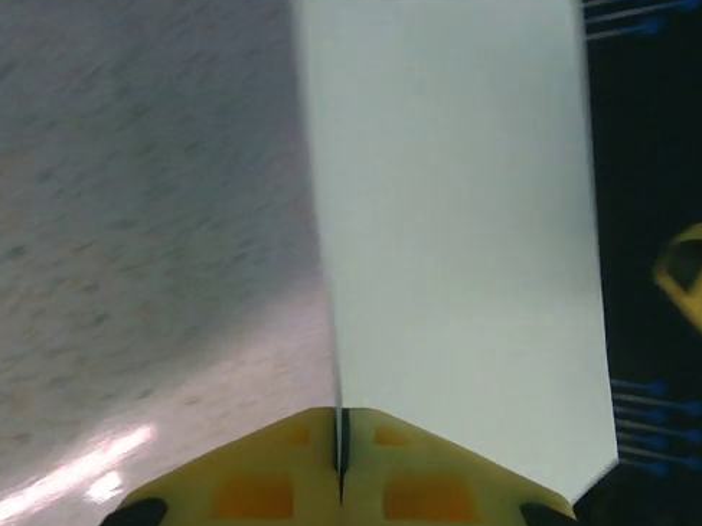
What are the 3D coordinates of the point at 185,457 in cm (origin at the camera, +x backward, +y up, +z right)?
(-23.5, -8.1, -6.9)

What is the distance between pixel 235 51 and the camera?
0.245 m

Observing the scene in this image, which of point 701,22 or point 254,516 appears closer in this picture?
point 254,516

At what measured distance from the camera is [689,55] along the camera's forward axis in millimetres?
600

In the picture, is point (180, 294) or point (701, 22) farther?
point (701, 22)

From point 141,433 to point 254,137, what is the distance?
0.136 m

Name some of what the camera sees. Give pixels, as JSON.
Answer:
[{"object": "paper", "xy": [450, 205]}]

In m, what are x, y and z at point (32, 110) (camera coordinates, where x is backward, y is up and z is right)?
(-0.177, 0.050, -0.104)

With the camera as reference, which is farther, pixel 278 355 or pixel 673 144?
pixel 673 144

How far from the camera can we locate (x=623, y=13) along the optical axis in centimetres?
62.3

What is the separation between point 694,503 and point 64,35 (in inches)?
32.94

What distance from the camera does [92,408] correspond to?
0.201 m

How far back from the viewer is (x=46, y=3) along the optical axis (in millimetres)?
178

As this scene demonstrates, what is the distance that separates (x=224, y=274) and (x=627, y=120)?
0.577 metres

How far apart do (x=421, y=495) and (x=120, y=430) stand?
17.1 centimetres

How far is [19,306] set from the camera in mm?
178

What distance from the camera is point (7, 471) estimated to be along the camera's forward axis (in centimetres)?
17.8

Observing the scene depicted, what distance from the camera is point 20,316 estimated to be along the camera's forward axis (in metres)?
0.179
